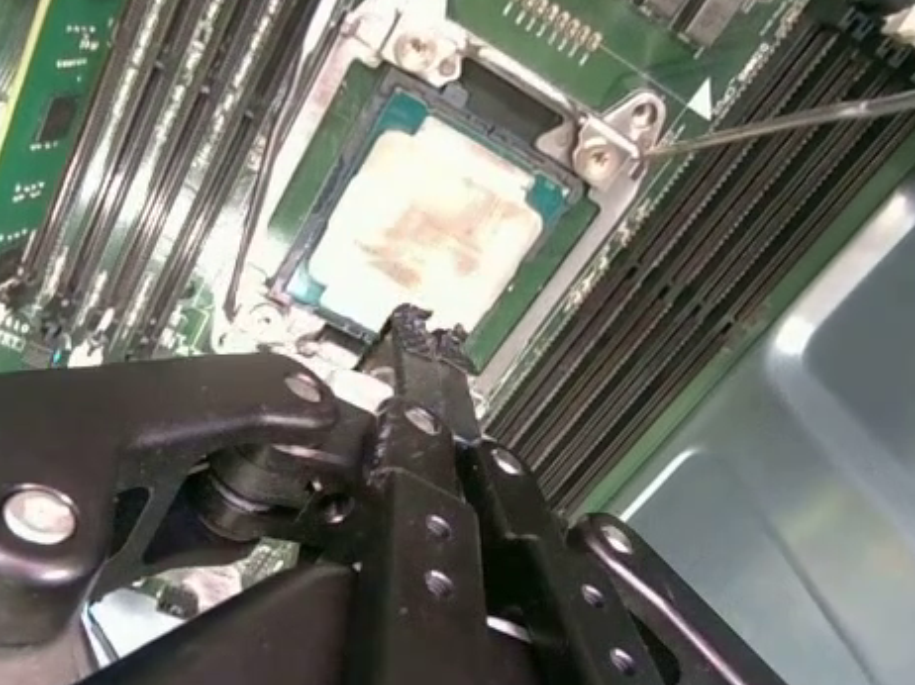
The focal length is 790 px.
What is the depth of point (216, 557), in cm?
10.7
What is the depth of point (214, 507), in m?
0.107
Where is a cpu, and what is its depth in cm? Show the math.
Pixel: (434, 232)
Opposite edges: (369, 328), (482, 149)
Span in pixels = √((482 − 369)² + (328 − 149)²) = 212 px
Real span ≈ 4.8 cm
Depth = focal length × real span ÷ span in pixels = 790 × 4.8 ÷ 212 = 17.9 cm
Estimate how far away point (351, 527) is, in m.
0.099
